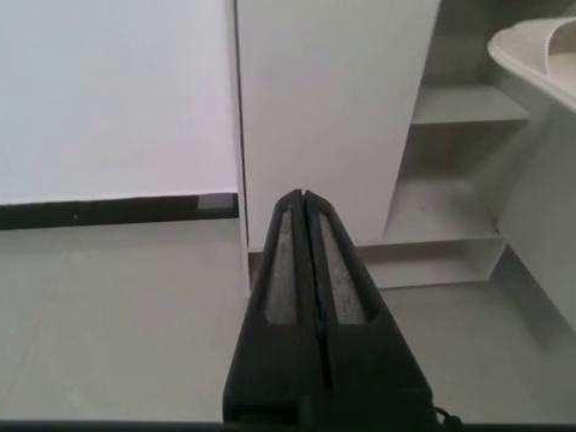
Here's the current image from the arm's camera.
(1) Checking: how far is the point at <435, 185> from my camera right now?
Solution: approx. 71.2 centimetres
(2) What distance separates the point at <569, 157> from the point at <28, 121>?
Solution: approx. 80.1 centimetres
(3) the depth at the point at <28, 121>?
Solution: approx. 62.4 centimetres
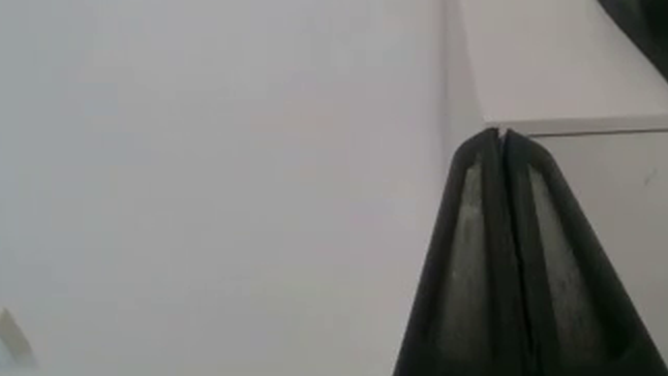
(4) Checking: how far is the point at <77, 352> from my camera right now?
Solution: approx. 77.2 centimetres
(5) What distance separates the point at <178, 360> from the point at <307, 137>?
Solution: approx. 34.4 centimetres
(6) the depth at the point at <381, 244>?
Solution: approx. 64.9 centimetres
